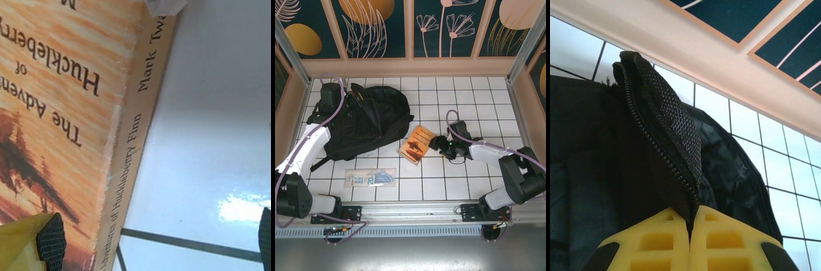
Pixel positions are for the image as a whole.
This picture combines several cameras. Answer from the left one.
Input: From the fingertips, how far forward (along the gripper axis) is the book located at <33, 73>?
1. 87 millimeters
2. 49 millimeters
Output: 2
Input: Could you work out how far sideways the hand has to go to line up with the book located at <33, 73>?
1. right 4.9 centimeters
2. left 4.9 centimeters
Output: 2
